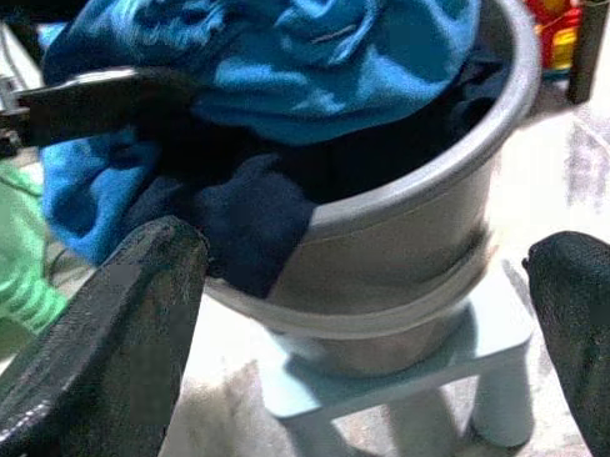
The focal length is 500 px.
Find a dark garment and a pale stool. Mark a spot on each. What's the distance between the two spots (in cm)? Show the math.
Dark garment: at (250, 191), depth ~ 25.6 cm
Pale stool: at (303, 397), depth ~ 54.5 cm
Gap across the image ~ 19.8 cm
Depth gap = 54.5 - 25.6 = 28.9 cm
Total distance = sqrt(gap across the image**2 + depth gap**2) = sqrt(19.8**2 + 28.9**2) = 35.0 cm
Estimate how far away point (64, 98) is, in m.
0.21
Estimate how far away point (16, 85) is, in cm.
21.4
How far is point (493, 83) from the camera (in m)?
0.31
